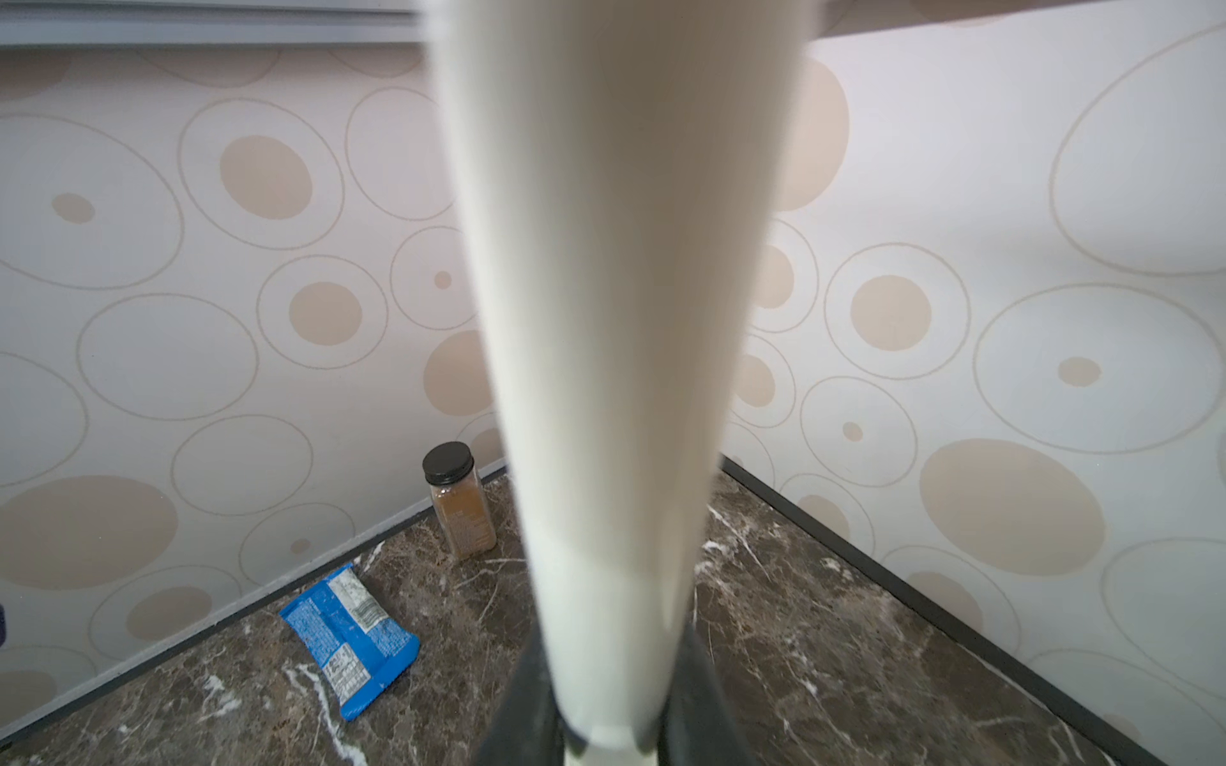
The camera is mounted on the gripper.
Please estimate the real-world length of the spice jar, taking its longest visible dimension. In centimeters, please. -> About 10.9 cm, I think.
